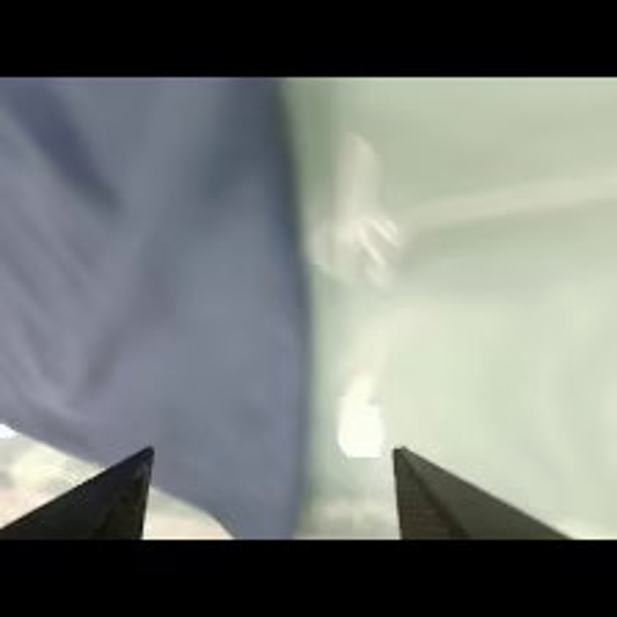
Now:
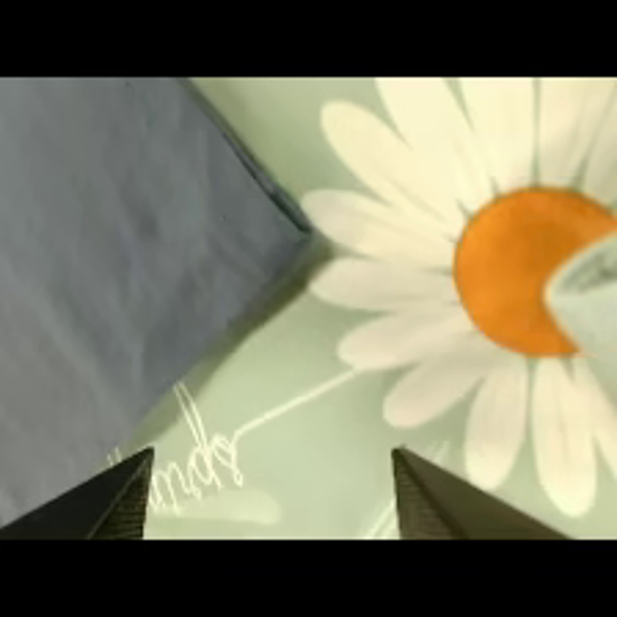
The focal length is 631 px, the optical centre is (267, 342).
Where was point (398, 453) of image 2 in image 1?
on the gripper
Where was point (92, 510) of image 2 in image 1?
on the gripper
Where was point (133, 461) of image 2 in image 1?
on the gripper
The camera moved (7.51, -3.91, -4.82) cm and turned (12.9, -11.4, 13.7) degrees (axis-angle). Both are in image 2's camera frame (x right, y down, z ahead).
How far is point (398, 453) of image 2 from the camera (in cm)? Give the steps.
Same point in image 1: it moves with the camera, so can't triangulate
Estimated depth ~ 19.2 cm
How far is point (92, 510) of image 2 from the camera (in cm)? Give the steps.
Same point in image 1: it moves with the camera, so can't triangulate
Estimated depth ~ 14.6 cm
